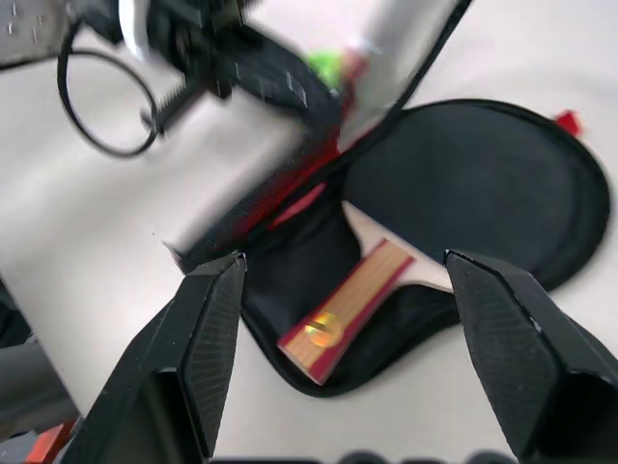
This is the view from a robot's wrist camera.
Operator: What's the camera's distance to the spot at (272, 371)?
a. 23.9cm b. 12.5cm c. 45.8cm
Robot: a
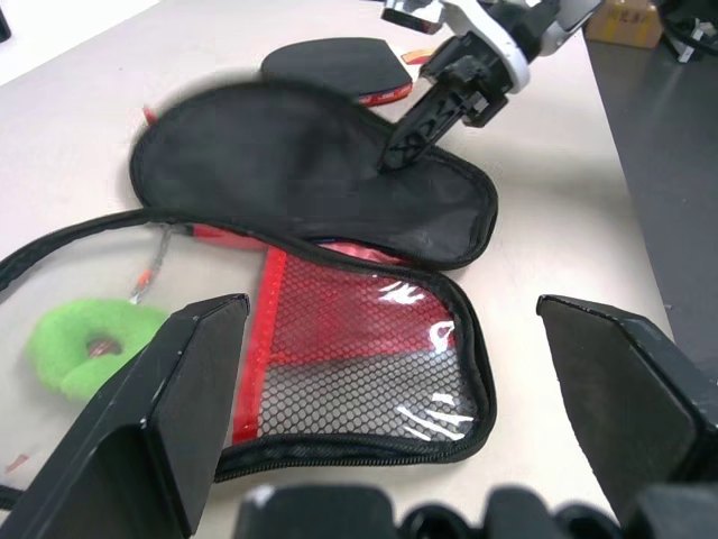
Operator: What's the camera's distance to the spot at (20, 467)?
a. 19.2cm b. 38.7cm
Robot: a
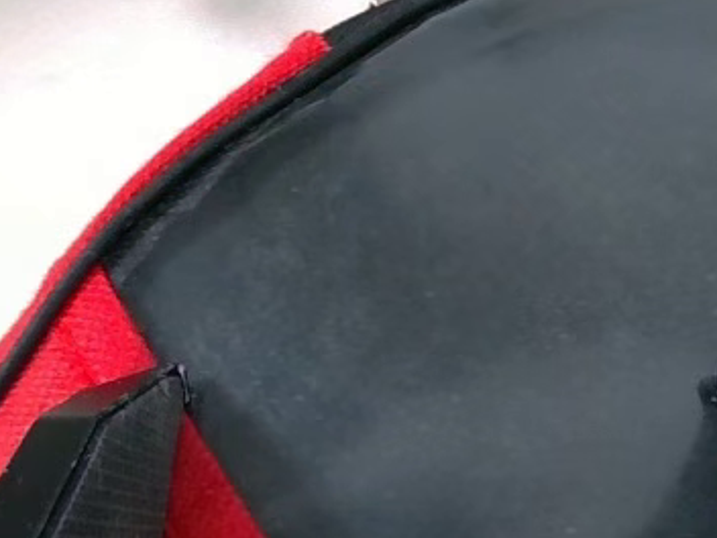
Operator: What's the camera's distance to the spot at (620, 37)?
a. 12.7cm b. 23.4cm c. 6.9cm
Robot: a
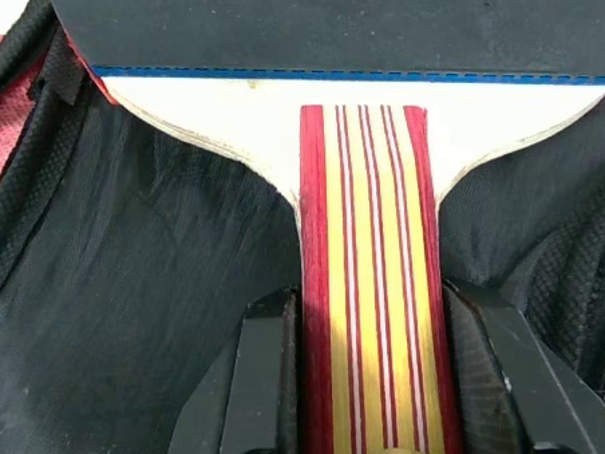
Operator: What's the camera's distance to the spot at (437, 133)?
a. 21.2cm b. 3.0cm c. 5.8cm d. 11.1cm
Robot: d
